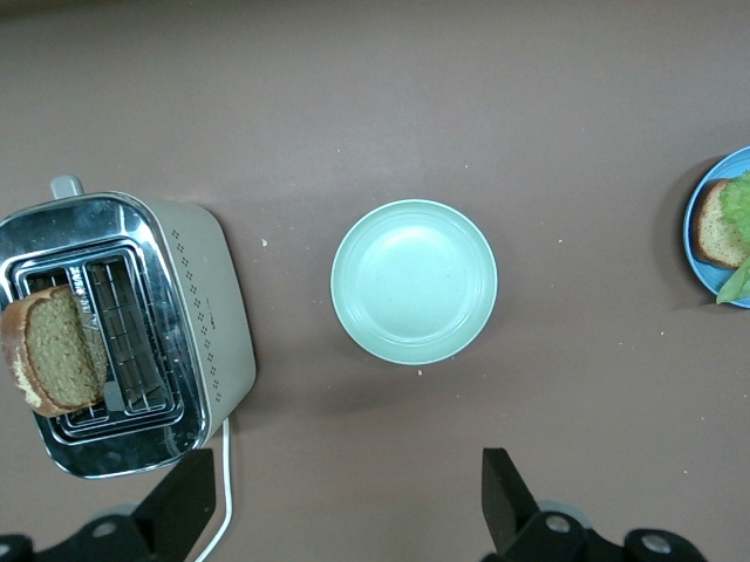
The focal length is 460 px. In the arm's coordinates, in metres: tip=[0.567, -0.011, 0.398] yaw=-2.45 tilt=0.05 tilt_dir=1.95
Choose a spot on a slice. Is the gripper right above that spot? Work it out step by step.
Slice: pixel (48, 350)
Where the gripper would land: (375, 292)
Offset right in the picture ≈ -0.258 m
Offset up in the picture ≈ -0.012 m
Picture right, in the arm's axes = (cos(yaw), sin(yaw)) = (cos(-2.45), sin(-2.45)) = (-0.770, -0.638)
Picture up, in the arm's axes = (-sin(yaw), cos(yaw)) = (0.638, -0.770)
Move = offset right * picture right + offset up * picture up = -0.258 * (-0.770, -0.638) + (-0.012) * (0.638, -0.770) = (0.191, 0.174) m
New position = tip + move = (0.567, -0.011) + (0.191, 0.174) = (0.758, 0.163) m
Length of the move = sqrt(0.191^2 + 0.174^2) = 0.258 m
Lined up (within 0.02 m)? 0.258 >= 0.02, so no
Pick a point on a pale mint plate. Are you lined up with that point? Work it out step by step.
Pale mint plate: pixel (415, 272)
Where the gripper would land: (375, 292)
Offset right in the picture ≈ 0.049 m
Offset up in the picture ≈ 0.024 m
Picture right, in the arm's axes = (cos(yaw), sin(yaw)) = (cos(-2.45), sin(-2.45)) = (-0.770, -0.638)
Picture up, in the arm's axes = (-sin(yaw), cos(yaw)) = (0.638, -0.770)
Move = offset right * picture right + offset up * picture up = 0.049 * (-0.770, -0.638) + 0.024 * (0.638, -0.770) = (-0.022, -0.050) m
New position = tip + move = (0.567, -0.011) + (-0.022, -0.050) = (0.545, -0.061) m
Length of the move = sqrt((-0.022)^2 + (-0.050)^2) = 0.055 m
Lined up (within 0.02 m)? 0.055 >= 0.02, so no
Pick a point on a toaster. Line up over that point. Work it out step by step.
Toaster: pixel (147, 266)
Where the gripper would land: (375, 292)
Offset right in the picture ≈ -0.187 m
Offset up in the picture ≈ 0.052 m
Picture right, in the arm's axes = (cos(yaw), sin(yaw)) = (cos(-2.45), sin(-2.45)) = (-0.770, -0.638)
Picture up, in the arm's axes = (-sin(yaw), cos(yaw)) = (0.638, -0.770)
Move = offset right * picture right + offset up * picture up = -0.187 * (-0.770, -0.638) + 0.052 * (0.638, -0.770) = (0.177, 0.079) m
New position = tip + move = (0.567, -0.011) + (0.177, 0.079) = (0.744, 0.068) m
Length of the move = sqrt(0.177^2 + 0.079^2) = 0.194 m
Lined up before moving (within 0.02 m)? 0.194 >= 0.02, so no
